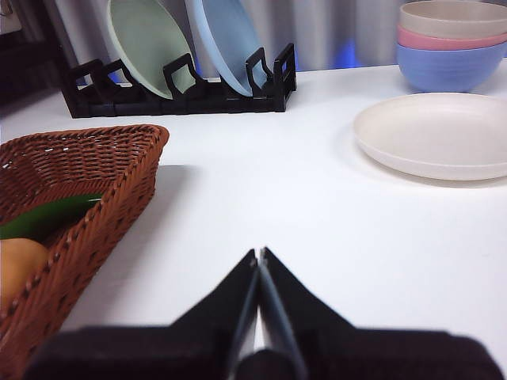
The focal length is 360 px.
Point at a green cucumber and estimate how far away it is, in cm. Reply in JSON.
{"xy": [47, 216], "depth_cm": 31.5}
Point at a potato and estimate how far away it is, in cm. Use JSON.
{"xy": [17, 265], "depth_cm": 22.3}
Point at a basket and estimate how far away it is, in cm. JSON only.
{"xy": [88, 175], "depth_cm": 41.0}
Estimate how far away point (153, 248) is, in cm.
31.4
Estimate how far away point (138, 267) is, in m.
0.30
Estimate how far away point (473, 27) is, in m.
0.44
